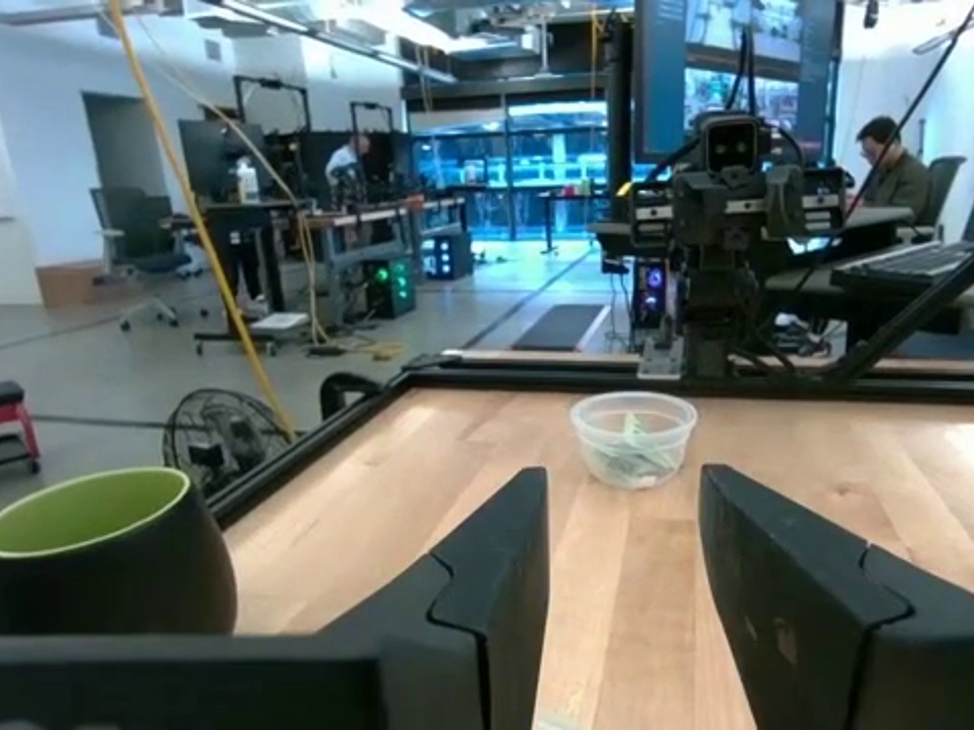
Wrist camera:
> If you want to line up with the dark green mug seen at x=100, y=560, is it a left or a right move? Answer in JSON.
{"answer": "left"}
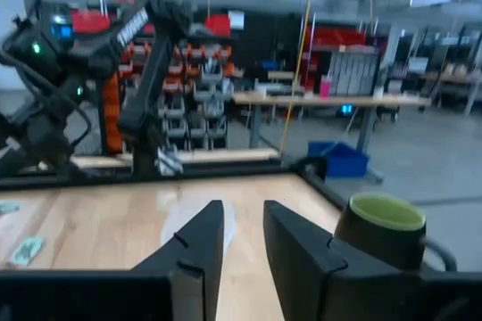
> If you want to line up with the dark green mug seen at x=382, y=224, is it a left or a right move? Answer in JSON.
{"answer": "right"}
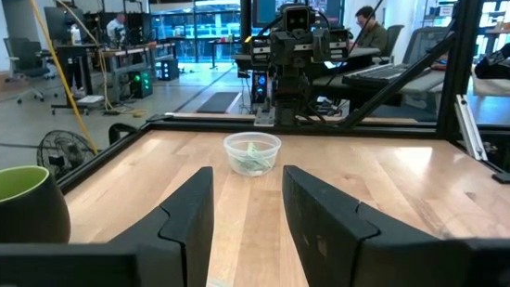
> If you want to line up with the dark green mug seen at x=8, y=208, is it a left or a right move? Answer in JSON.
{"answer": "left"}
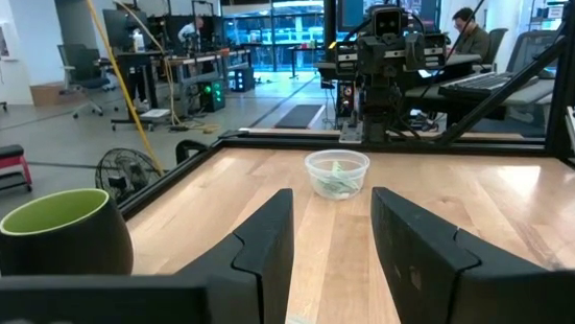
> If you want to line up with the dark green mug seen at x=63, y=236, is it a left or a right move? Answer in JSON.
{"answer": "left"}
